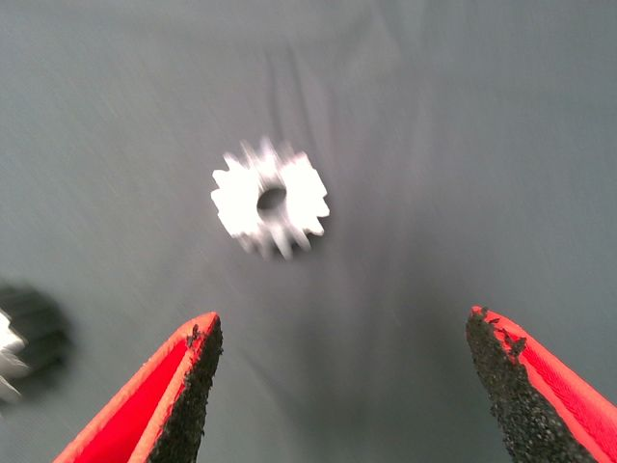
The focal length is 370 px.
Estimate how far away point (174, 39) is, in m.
0.169
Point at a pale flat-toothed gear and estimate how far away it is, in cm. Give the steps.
Location: (268, 219)
Edges: (221, 222), (317, 174)
Apparent size = √((317 - 221)² + (222 - 174)²) = 107 px
Real size ≈ 4.9 cm
Distance = focal length × real size / apparent size = 370 × 4.9 / 107 = 16.9 cm
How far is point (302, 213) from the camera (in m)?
0.166
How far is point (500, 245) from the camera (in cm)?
18.9
